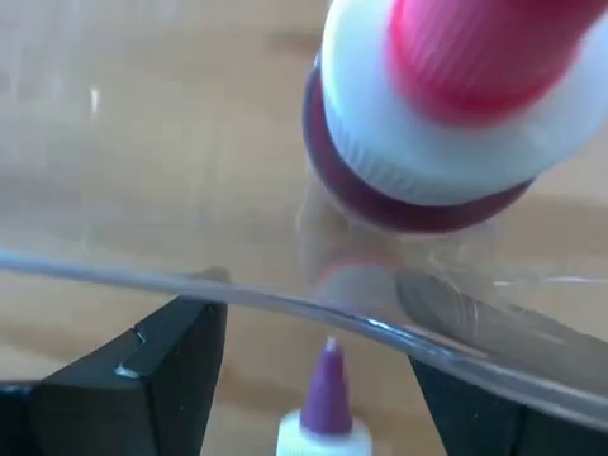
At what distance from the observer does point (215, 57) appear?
5.74 inches

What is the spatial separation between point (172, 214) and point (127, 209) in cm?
1.8

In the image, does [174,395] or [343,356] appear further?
[343,356]

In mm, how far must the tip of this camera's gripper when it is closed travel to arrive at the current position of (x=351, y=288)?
32

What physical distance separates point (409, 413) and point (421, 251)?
54 millimetres

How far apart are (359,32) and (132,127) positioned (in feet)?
0.357

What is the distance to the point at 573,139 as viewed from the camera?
0.067 metres

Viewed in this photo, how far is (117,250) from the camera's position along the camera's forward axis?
0.485 feet

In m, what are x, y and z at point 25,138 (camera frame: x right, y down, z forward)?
(-0.107, -0.034, 0.152)

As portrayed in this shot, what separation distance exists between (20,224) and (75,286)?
3.3 cm

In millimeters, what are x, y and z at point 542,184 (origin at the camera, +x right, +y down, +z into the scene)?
(76, -14, 135)

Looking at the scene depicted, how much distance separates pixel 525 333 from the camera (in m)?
0.134

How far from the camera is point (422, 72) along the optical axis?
0.201ft

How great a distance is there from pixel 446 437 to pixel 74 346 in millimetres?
131

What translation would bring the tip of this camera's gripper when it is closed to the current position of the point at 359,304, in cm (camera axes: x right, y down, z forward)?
(1.4, 0.7, 3.0)

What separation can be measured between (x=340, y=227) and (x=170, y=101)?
7.6cm

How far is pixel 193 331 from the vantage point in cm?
7.5

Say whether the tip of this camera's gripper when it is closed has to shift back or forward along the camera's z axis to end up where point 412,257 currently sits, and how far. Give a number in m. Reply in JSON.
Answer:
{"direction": "forward", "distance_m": 0.029}

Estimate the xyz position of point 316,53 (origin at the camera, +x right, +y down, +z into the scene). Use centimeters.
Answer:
(0.4, -6.0, 14.3)

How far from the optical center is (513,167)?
6.8 cm

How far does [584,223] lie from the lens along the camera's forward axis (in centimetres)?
13.3

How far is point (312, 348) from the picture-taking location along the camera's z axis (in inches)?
5.54

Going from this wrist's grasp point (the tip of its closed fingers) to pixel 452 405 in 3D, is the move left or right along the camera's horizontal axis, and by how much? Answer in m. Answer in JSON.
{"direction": "right", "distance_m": 0.024}

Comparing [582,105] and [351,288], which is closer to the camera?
[582,105]

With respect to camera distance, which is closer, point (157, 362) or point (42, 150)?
point (157, 362)
